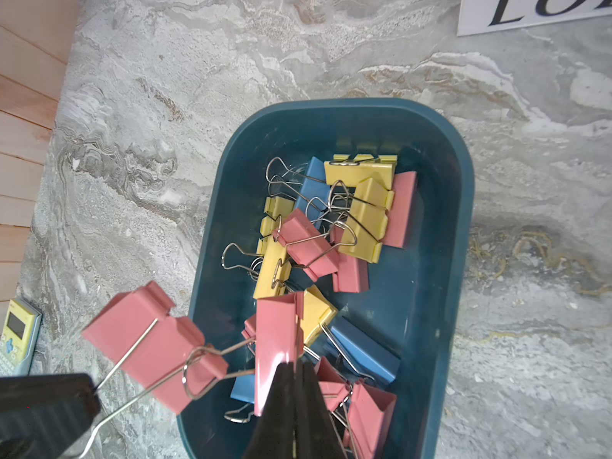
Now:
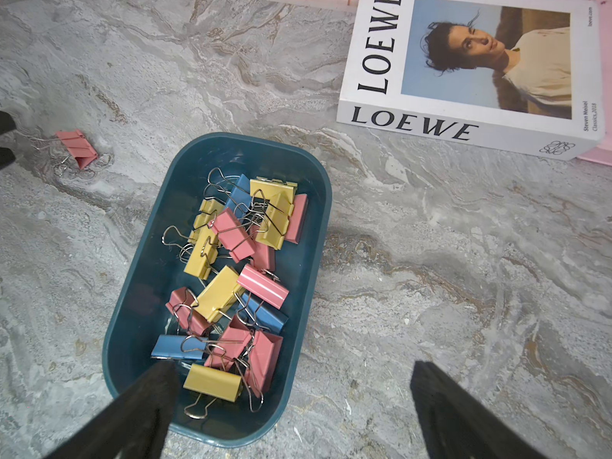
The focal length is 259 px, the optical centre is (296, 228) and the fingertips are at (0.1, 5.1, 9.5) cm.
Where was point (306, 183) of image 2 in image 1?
[413, 153]
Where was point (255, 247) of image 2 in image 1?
[338, 261]
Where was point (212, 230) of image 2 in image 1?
[279, 242]
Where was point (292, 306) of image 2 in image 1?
[406, 343]
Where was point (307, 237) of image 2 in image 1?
[422, 238]
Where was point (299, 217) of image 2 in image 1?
[406, 209]
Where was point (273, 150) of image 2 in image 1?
[352, 112]
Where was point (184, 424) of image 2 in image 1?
out of view
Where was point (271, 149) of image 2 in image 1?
[349, 112]
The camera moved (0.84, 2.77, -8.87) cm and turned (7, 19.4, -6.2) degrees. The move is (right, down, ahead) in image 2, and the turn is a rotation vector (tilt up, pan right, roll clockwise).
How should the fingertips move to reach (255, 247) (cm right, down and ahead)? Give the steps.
In image 1: (338, 261)
Lens distortion: small
Without the rotation = (338, 261) rotated by (-7, -19.4, 6.2) degrees = (244, 294)
Disparity in y = 294 - 247 = 47 px
Pixels from centre = 294 - 228 = 66 px
Depth = (focal length × move down - pixels from centre × move ahead) / disparity = (259 × 2.77 - 66 × (-8.87)) / 47 = (717.43 - (-585.42)) / 47 = 1302.85 / 47 = 27.7 cm
Right of the camera = (x - centre x) × depth / focal length = (255 - 296) × 27.7 / 259 = -4.4 cm
Down from the camera = (y - centre y) × depth / focal length = (247 - 228) × 27.7 / 259 = 2.0 cm
Offset = (right, down, depth) - fingertips = (-4.4, 2.0, 27.7) - (0.1, 5.1, 9.5) = (-4.5, -3.1, 18.2) cm
Would closing now pinch that exact spot? no
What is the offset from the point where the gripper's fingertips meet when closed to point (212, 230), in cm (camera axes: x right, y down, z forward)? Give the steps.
In image 1: (279, 242)
Lens distortion: small
Without the rotation = (279, 242) rotated by (-7, -19.4, 6.2) degrees = (181, 270)
Disparity in y = 270 - 230 = 40 px
Pixels from centre = 270 - 228 = 42 px
Depth = (focal length × move down - pixels from centre × move ahead) / disparity = (259 × 2.77 - 42 × (-8.87)) / 40 = (717.43 - (-372.54)) / 40 = 1089.97 / 40 = 27.2 cm
Right of the camera = (x - centre x) × depth / focal length = (212 - 296) × 27.2 / 259 = -8.8 cm
Down from the camera = (y - centre y) × depth / focal length = (230 - 228) × 27.2 / 259 = 0.2 cm
Offset = (right, down, depth) - fingertips = (-8.8, 0.2, 27.2) - (0.1, 5.1, 9.5) = (-8.9, -4.9, 17.7) cm
Would closing now pinch that exact spot? no
